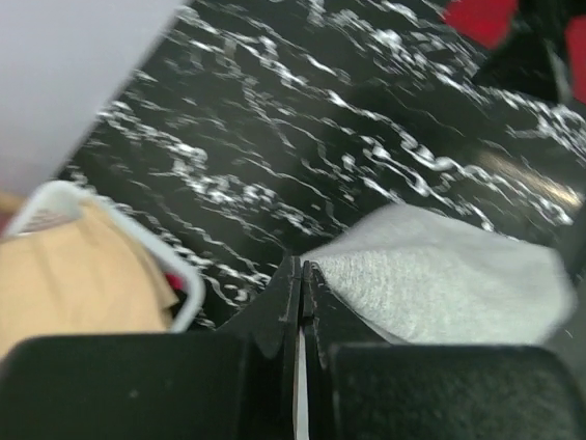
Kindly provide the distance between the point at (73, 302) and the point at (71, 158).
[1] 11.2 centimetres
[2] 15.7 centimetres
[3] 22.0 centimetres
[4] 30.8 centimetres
[4] 30.8 centimetres
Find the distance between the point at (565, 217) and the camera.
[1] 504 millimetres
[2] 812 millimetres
[1] 504 millimetres
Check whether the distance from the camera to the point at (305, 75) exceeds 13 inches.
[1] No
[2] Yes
[2] Yes
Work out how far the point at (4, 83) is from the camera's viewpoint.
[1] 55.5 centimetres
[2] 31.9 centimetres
[1] 55.5 centimetres
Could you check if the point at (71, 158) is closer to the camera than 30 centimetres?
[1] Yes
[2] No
[2] No
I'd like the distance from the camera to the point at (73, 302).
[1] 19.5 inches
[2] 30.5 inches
[1] 19.5 inches
